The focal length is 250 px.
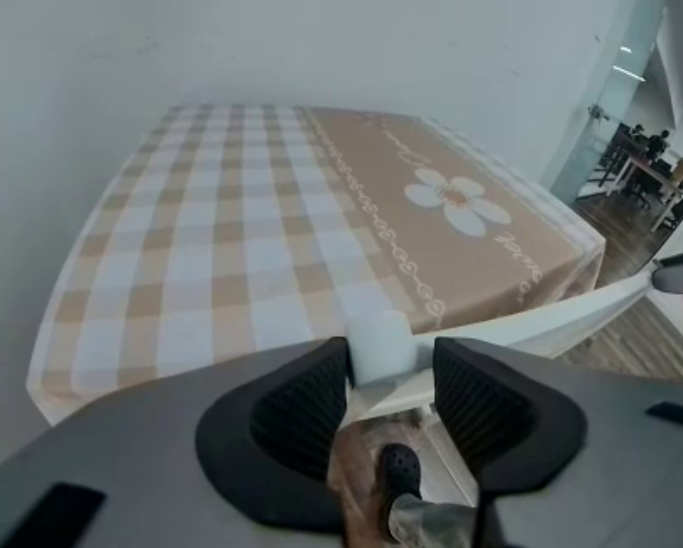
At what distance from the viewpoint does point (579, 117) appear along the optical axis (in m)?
0.897

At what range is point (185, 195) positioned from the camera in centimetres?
27.9

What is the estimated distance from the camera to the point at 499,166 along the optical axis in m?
0.484

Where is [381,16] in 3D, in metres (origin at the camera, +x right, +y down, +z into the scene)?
(0.076, -0.673, 0.454)

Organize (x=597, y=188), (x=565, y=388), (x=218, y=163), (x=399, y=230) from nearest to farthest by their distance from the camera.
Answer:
1. (x=565, y=388)
2. (x=399, y=230)
3. (x=218, y=163)
4. (x=597, y=188)

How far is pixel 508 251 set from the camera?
285mm

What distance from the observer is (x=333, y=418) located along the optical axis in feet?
0.339

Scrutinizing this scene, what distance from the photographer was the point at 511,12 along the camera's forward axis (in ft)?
1.519

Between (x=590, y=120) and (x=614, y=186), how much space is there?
326.9 centimetres

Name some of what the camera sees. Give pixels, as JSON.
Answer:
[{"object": "rail", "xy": [558, 320]}]

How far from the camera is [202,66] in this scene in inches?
17.93

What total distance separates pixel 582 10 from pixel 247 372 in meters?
1.656

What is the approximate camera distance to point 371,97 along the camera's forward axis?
630 mm

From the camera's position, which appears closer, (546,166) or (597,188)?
(546,166)

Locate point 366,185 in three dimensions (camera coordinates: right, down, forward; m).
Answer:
(0.032, -0.124, 0.342)

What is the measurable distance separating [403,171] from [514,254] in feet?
0.721

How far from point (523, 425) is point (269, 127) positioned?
529mm

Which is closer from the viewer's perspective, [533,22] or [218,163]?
[218,163]
